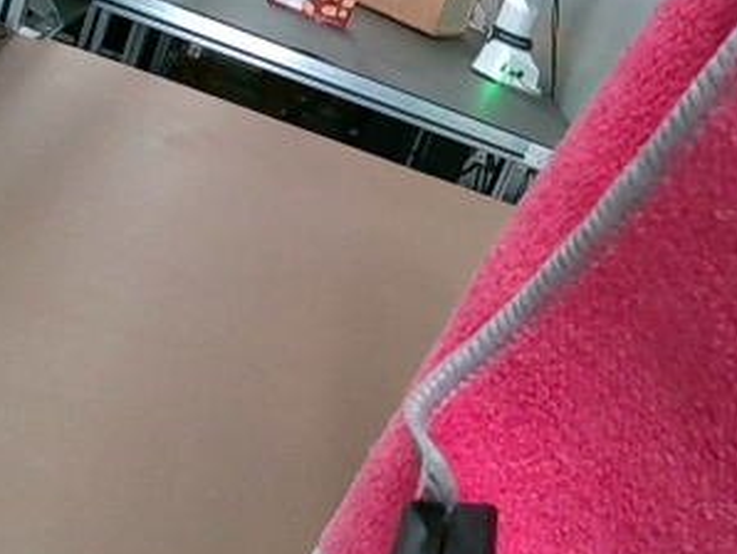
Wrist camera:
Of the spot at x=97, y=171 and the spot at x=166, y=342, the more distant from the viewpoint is the spot at x=97, y=171.
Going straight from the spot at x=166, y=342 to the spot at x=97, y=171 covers 33.2 centimetres.
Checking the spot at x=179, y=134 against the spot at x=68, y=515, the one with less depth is the spot at x=68, y=515.
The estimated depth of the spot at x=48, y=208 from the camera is 94.1 centimetres.
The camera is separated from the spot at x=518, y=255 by 16.3 centimetres.
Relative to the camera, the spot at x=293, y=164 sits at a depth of 132.3 centimetres.
